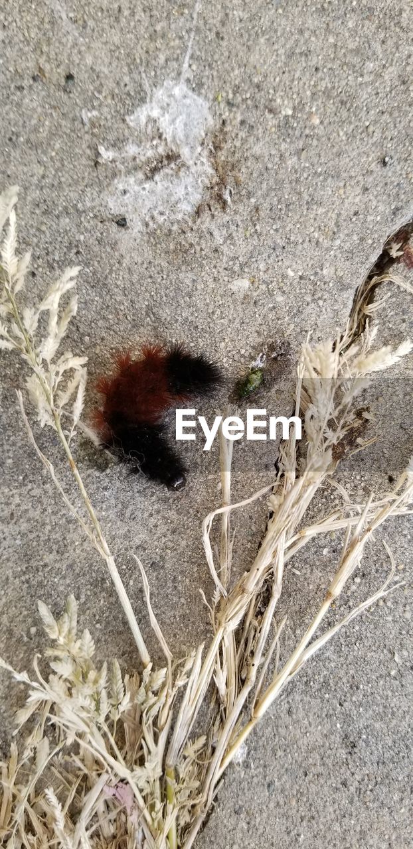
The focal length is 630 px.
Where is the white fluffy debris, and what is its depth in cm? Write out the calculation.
Pixel: (163, 158)
Opposite edges: (141, 224), (185, 85)
Apparent size = √((185 - 141)² + (224 - 85)²) = 146 px
Real size ≈ 3.7 cm
Depth = focal length · real size / apparent size = 630 · 3.7 / 146 = 16.0 cm
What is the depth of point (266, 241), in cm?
16.2
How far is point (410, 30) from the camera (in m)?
0.152
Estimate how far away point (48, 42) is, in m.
0.151
